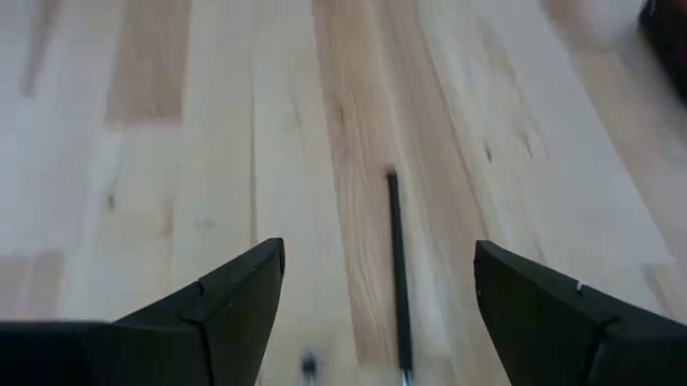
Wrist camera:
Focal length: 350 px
jaw alignment to the thin dark brush near [399, 276] = right: 1.8 centimetres, down: 4.6 centimetres
axial distance tip to the thin dark brush near [399, 276] = 5.6 centimetres
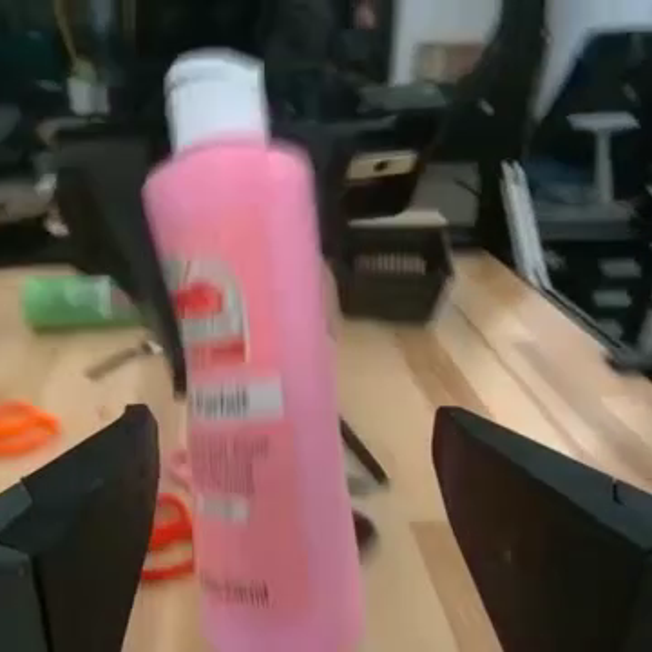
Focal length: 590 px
jaw alignment to the white cap = left: 2.1 centimetres, up: 6.1 centimetres
axial distance tip to the white cap = 7.1 centimetres
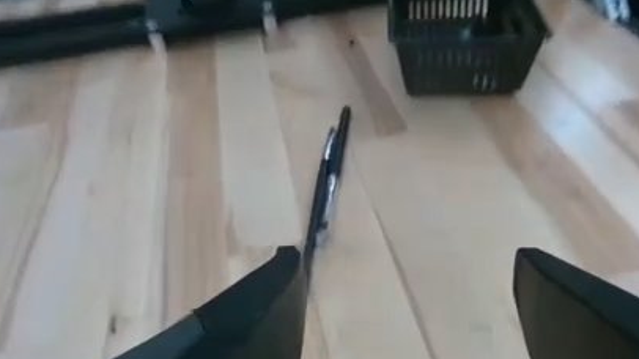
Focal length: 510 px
axial distance tip to the thin dark-handled brush near [321, 185] = 20.5 centimetres
